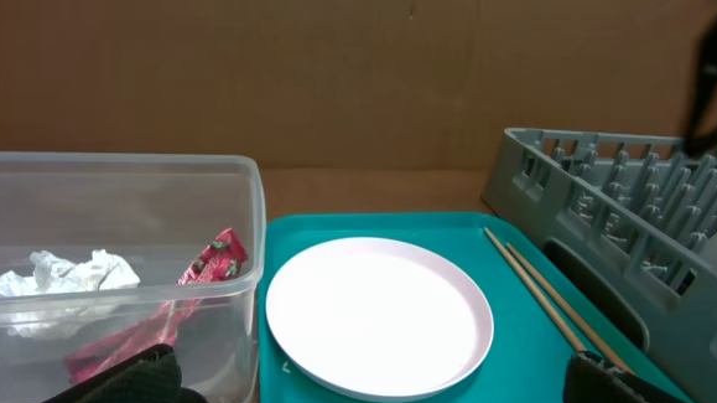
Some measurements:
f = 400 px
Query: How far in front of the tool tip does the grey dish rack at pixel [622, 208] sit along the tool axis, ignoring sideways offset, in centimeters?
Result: The grey dish rack at pixel [622, 208] is 26.6 centimeters ahead.
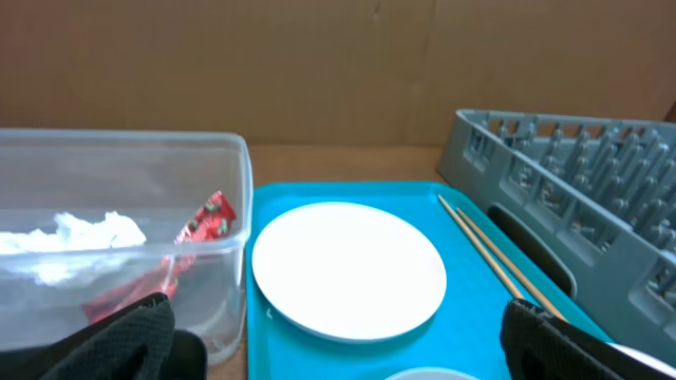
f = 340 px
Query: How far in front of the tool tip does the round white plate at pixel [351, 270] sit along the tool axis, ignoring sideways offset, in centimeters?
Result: The round white plate at pixel [351, 270] is 20.2 centimeters ahead.
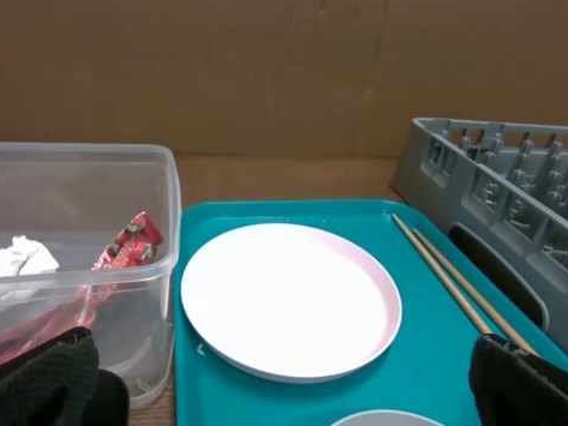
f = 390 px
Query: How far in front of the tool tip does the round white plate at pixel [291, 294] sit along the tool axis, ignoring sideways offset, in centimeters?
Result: The round white plate at pixel [291, 294] is 20.9 centimeters ahead.
